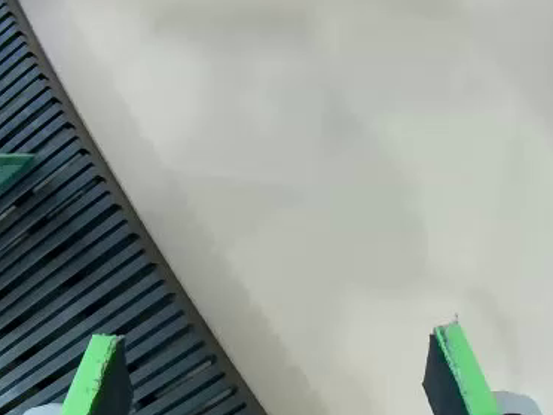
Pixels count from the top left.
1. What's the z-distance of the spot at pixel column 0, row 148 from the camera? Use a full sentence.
The spot at pixel column 0, row 148 sits 9.8 inches from the camera.
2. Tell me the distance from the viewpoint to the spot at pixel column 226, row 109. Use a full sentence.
Along the camera's viewing axis, the spot at pixel column 226, row 109 is 10.2 inches out.
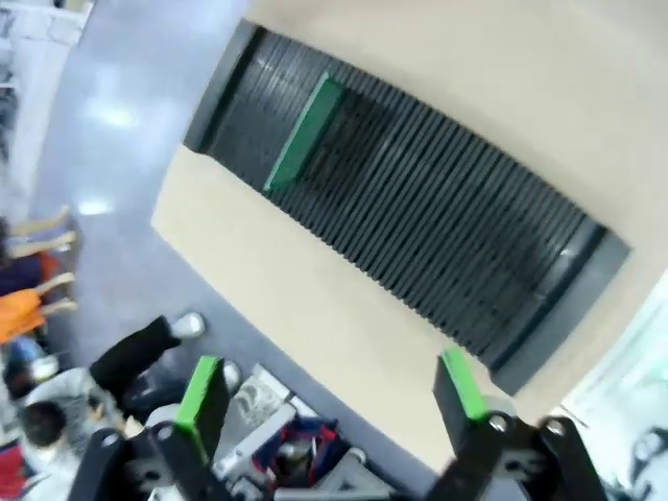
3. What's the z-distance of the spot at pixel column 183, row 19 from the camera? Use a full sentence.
The spot at pixel column 183, row 19 sits 61.1 inches from the camera.
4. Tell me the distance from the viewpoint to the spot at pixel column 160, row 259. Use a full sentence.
Along the camera's viewing axis, the spot at pixel column 160, row 259 is 72.6 inches out.
